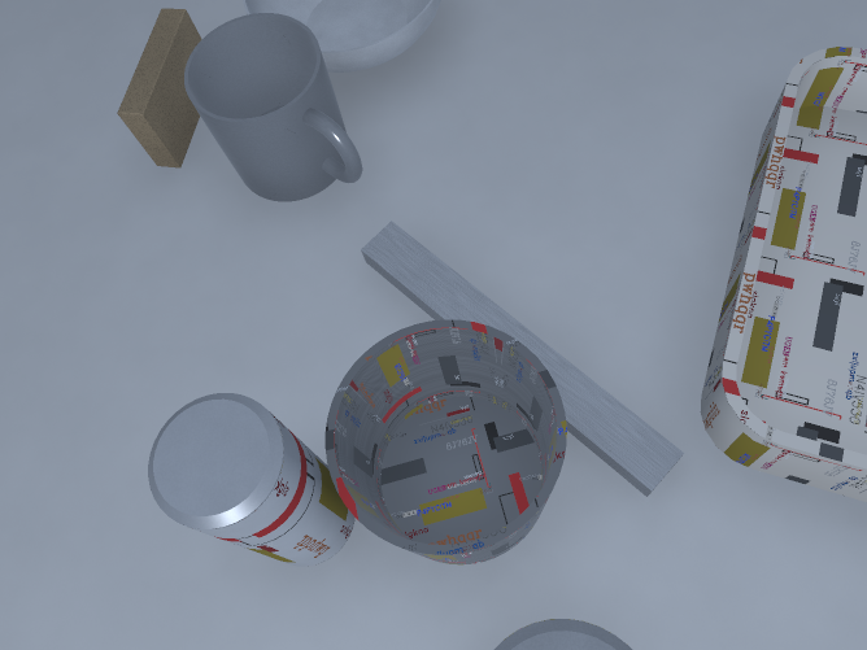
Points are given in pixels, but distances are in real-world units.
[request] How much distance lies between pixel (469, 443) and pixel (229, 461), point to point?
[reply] Approx. 15.8 centimetres.
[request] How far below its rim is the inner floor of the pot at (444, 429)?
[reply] Approx. 8.4 centimetres.
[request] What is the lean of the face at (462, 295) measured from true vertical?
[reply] Approx. 90°.
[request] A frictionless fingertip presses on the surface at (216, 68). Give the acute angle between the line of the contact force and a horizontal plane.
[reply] Approx. 1°.
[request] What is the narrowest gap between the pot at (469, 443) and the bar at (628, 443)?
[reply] Approx. 0.9 centimetres.
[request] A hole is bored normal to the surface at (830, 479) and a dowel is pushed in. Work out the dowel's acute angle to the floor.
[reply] Approx. 0°.
